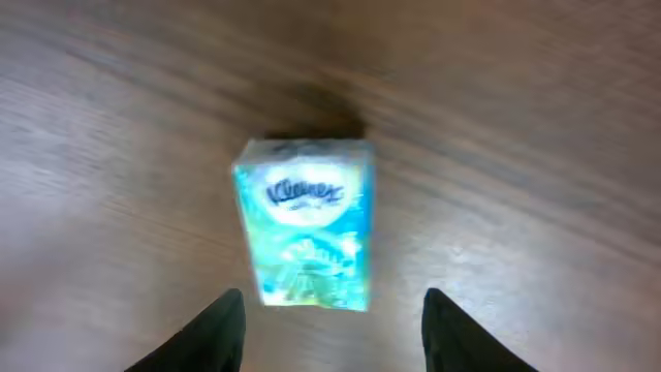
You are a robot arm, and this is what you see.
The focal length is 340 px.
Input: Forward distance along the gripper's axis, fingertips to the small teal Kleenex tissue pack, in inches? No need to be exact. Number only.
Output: 2
